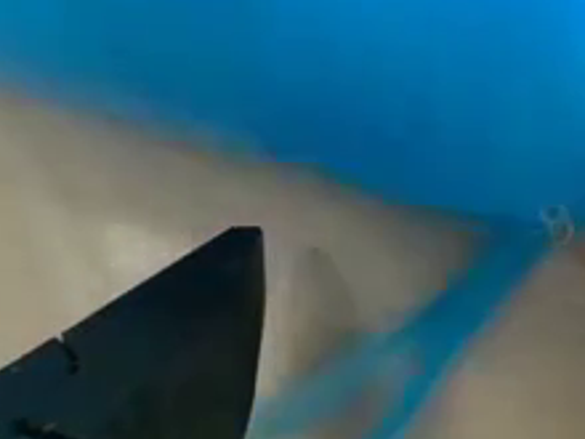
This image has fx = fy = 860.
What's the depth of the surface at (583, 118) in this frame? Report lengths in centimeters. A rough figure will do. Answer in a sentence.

The camera sees the surface at (583, 118) at a depth of 7 centimeters.

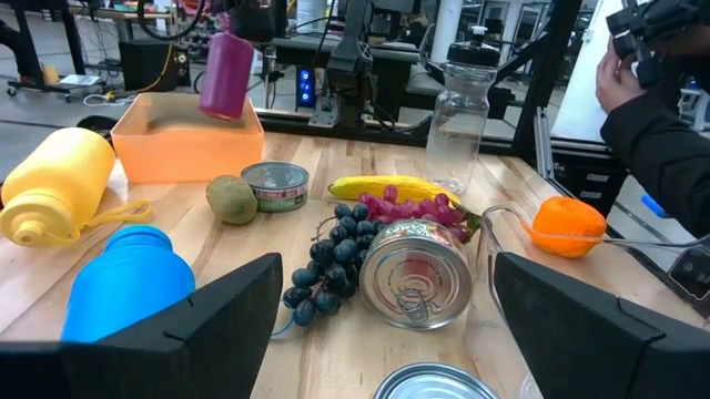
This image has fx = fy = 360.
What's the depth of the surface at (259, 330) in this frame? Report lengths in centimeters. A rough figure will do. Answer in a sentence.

The camera sees the surface at (259, 330) at a depth of 9 centimeters.

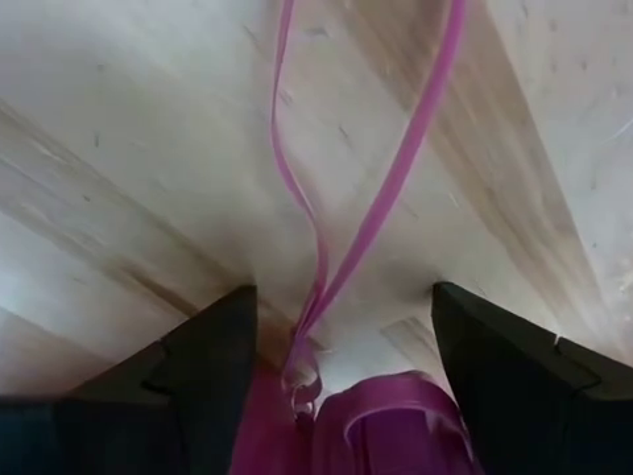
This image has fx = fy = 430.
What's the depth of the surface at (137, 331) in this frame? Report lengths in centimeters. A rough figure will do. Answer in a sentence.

The camera sees the surface at (137, 331) at a depth of 12 centimeters.

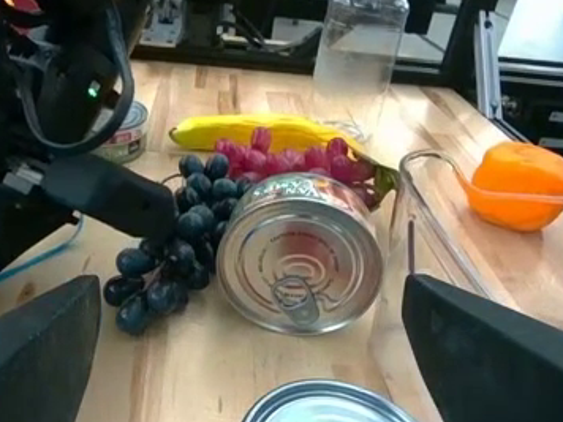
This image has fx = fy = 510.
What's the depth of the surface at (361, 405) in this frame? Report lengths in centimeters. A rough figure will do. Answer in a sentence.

The camera sees the surface at (361, 405) at a depth of 22 centimeters.

